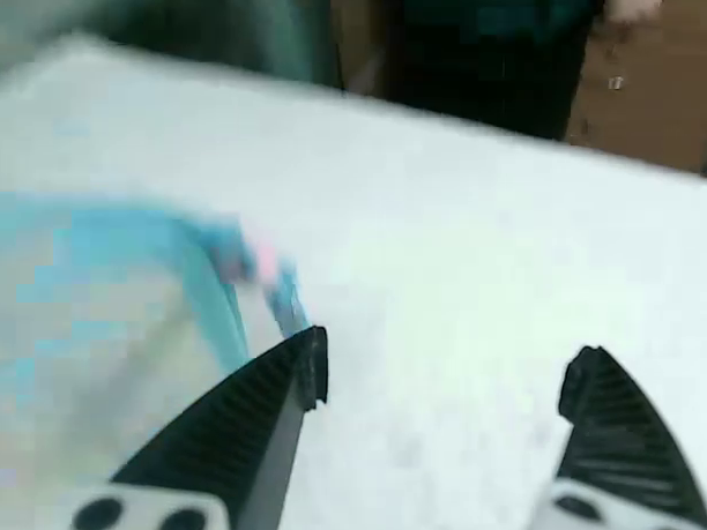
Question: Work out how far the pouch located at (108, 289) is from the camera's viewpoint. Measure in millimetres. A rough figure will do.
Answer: Around 395 mm

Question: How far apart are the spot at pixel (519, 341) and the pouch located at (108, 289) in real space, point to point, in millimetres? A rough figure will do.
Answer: Around 299 mm

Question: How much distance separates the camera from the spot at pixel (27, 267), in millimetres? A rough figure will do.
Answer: Around 420 mm

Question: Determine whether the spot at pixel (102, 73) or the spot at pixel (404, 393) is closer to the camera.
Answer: The spot at pixel (404, 393)

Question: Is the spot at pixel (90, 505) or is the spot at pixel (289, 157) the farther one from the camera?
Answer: The spot at pixel (289, 157)

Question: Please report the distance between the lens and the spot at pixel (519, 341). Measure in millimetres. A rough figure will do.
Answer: Around 331 mm

